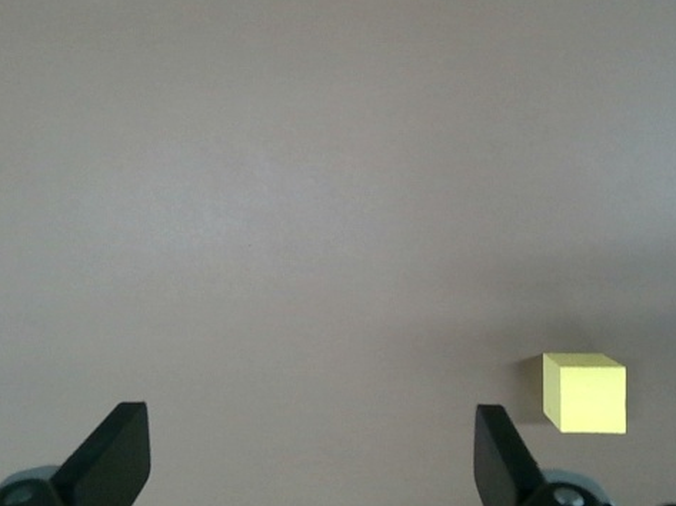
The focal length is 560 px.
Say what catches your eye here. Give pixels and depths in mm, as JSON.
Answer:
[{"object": "yellow spare", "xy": [583, 395], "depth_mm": 524}]

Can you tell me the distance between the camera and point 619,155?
0.571 m

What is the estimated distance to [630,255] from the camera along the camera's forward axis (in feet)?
1.882

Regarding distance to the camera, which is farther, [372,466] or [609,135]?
[372,466]

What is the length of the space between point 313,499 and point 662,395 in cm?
38.7

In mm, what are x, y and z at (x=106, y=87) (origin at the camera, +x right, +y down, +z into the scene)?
(-263, -188, 622)

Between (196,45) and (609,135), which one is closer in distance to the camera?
(609,135)

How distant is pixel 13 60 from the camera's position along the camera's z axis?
631mm

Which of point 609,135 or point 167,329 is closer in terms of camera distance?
point 609,135

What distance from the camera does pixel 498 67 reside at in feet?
1.902

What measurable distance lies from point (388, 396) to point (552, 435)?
177 mm

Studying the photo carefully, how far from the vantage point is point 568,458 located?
588mm

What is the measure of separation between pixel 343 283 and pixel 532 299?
201 millimetres

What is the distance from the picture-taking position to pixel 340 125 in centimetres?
59.8

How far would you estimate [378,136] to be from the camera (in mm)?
595

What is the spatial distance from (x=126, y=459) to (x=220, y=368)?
0.494 meters

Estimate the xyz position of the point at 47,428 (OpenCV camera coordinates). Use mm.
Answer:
(-332, 200, 644)

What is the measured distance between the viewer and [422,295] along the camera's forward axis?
59.7cm
